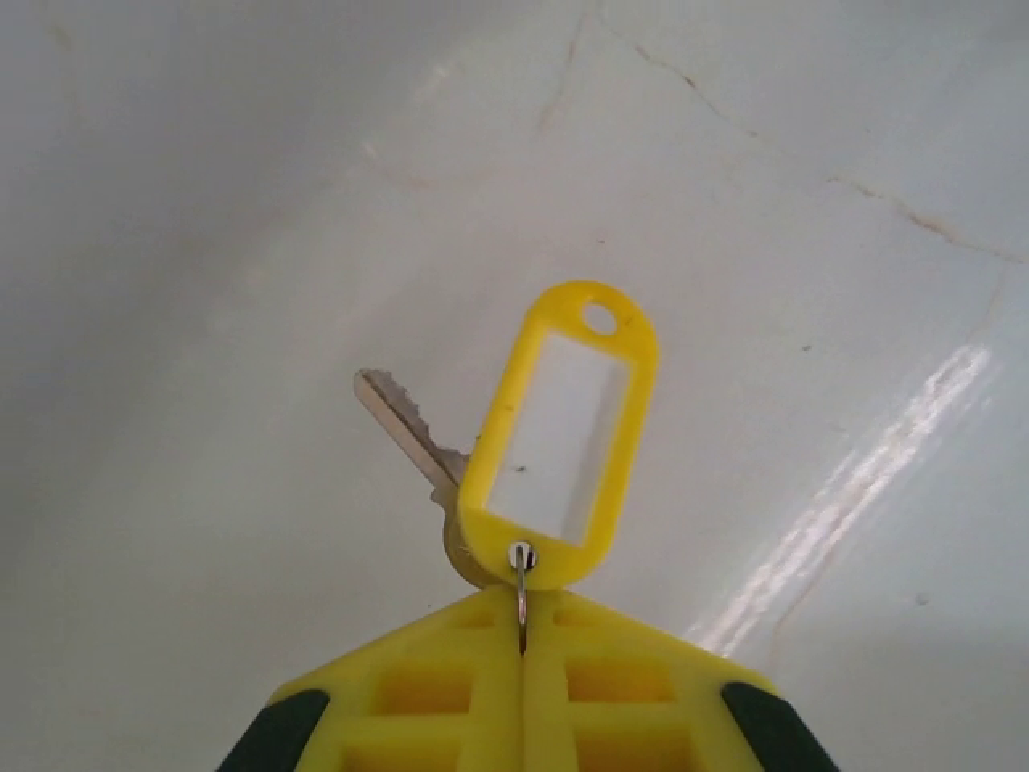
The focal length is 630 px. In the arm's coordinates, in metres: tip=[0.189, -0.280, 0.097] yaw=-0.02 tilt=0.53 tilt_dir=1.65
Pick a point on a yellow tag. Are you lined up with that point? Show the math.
Yellow tag: at (560, 435)
Where the gripper would land: (543, 535)
Offset right in the image ≈ 0.005 m
Offset up in the image ≈ 0.027 m
Image right, in the arm's axes = (cos(yaw), sin(yaw)) = (cos(-0.02), sin(-0.02)) = (1.000, -0.020)
Image up, in the arm's axes = (-sin(yaw), cos(yaw)) = (0.020, 1.000)
Move = offset right × image right + offset up × image up = 0.005 × (1.000, -0.020) + 0.027 × (0.020, 1.000) = (0.006, 0.027) m
Target = tip + move = (0.189, -0.280) + (0.006, 0.027) = (0.195, -0.253) m
Distance to move = √(0.006² + 0.027²) = 0.028 m
Lined up (within 0.02 m)? 0.028 ≥ 0.02, so no
